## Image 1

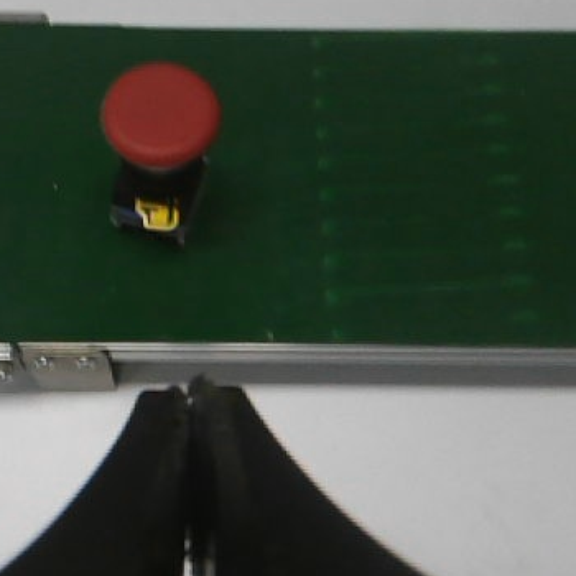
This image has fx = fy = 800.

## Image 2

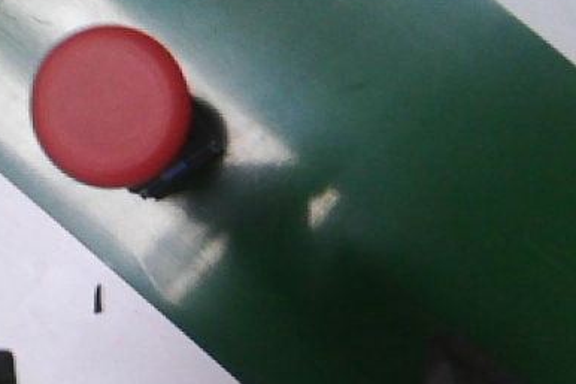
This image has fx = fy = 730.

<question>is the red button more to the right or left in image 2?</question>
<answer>Left</answer>
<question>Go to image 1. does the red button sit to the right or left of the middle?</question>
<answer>Left</answer>
